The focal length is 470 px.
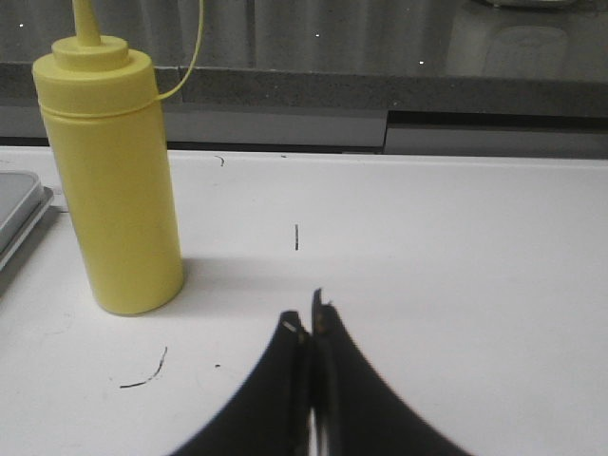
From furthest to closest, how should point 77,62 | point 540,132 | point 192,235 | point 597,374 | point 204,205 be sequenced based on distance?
point 540,132 → point 204,205 → point 192,235 → point 597,374 → point 77,62

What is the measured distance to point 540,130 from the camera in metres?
0.543

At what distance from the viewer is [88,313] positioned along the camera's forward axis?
0.320 meters

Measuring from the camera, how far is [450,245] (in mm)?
401

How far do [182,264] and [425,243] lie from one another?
203 mm

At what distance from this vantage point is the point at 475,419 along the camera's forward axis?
264mm

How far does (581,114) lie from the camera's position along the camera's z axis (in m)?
0.510

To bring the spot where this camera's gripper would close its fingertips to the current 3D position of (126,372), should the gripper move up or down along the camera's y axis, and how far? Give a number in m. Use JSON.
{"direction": "down", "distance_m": 0.061}

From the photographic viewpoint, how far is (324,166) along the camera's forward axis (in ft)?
1.695

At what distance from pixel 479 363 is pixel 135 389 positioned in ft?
0.687

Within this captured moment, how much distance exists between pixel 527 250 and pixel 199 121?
359mm

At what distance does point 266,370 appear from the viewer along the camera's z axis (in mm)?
84

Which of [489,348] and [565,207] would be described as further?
[565,207]

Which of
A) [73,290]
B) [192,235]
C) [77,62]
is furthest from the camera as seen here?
[192,235]

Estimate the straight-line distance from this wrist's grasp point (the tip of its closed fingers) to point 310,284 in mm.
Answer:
237

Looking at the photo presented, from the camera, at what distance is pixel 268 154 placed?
536 mm

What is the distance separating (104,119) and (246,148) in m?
0.311

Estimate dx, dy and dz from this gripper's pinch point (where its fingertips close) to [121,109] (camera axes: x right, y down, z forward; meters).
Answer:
(-0.097, -0.088, 0.129)

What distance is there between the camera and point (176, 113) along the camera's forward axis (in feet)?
1.709

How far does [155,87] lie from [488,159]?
410 millimetres

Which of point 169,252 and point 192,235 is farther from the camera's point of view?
point 192,235

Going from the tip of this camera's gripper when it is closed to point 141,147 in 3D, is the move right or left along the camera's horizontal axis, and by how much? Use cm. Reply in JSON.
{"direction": "left", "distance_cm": 9.2}

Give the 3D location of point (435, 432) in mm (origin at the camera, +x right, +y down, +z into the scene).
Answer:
(19, 30, 66)

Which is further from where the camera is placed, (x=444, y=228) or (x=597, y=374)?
(x=444, y=228)

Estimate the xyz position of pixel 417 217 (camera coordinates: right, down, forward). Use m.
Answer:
(0.109, 0.000, 0.438)

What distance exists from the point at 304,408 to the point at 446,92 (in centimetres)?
46.7

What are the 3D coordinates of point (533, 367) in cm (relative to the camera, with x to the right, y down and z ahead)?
(14.6, 9.4, 29.6)
